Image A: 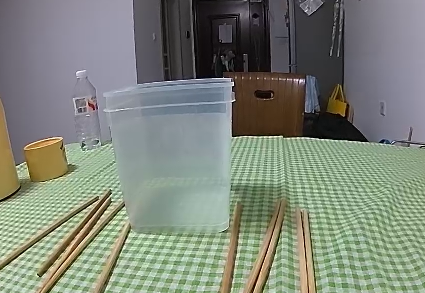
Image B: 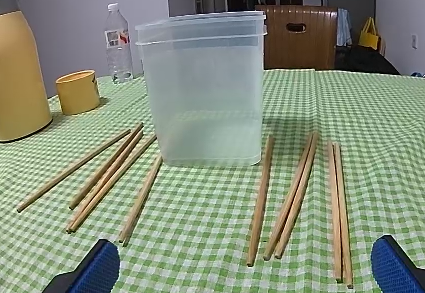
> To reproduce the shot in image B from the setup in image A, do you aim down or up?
down
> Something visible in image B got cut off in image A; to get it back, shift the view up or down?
down
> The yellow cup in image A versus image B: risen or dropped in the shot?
dropped
